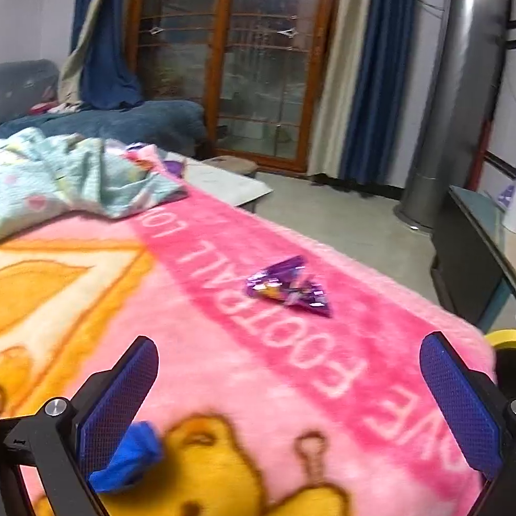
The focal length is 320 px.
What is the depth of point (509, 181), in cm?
136.4
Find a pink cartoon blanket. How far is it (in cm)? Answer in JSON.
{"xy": [233, 391], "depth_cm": 21.8}
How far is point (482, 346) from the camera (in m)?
0.279
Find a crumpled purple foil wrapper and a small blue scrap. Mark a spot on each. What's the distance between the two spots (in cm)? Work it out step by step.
Crumpled purple foil wrapper: pixel (291, 286), depth ~ 30.2 cm
Small blue scrap: pixel (126, 459), depth ~ 13.4 cm
Difference across the image ~ 12.4 cm
Depth difference = 30.2 - 13.4 = 16.8 cm
Distance = sqrt(difference across the image**2 + depth difference**2) = sqrt(12.4**2 + 16.8**2) = 20.9 cm
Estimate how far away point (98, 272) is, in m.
0.302
